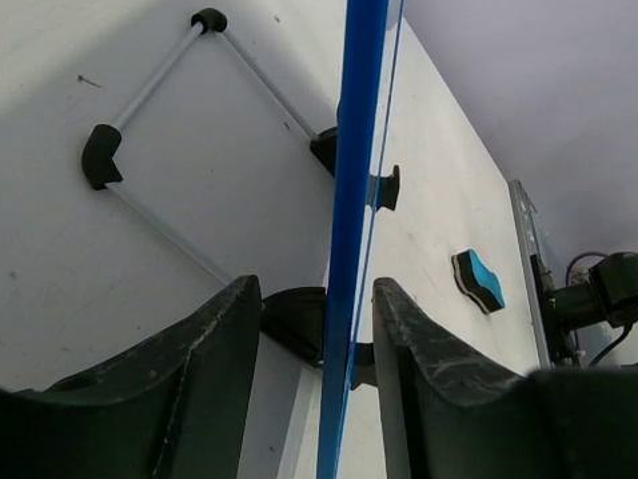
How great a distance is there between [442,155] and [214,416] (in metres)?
0.55

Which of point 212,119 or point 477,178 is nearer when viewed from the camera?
point 212,119

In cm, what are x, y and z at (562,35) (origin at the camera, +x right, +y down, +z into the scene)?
(36.8, -30.8, 76.9)

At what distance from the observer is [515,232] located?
78.5 cm

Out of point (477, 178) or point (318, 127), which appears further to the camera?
point (477, 178)

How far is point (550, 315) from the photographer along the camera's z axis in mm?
726

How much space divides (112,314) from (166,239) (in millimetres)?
42

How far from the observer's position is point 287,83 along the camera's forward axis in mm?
352

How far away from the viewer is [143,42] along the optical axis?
24.5 centimetres

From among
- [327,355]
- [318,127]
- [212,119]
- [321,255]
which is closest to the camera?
[327,355]

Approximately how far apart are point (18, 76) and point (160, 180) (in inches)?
2.48

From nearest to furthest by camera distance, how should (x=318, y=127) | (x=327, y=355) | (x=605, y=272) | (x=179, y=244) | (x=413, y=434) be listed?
(x=413, y=434) < (x=327, y=355) < (x=179, y=244) < (x=318, y=127) < (x=605, y=272)

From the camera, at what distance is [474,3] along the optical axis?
75.8 centimetres

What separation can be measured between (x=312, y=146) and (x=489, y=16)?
56.9 centimetres

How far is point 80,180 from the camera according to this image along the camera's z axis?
0.619 feet

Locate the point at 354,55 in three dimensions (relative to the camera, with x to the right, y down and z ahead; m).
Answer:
(0.005, -0.027, 0.077)

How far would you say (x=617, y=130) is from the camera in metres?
0.86

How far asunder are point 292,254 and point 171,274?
8.6 centimetres

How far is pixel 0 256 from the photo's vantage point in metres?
0.16

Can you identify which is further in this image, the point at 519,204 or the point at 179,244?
the point at 519,204

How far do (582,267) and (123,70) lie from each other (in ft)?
3.43

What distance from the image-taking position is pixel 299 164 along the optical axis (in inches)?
12.70

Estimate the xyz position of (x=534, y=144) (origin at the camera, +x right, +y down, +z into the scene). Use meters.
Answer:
(0.377, -0.166, 0.899)
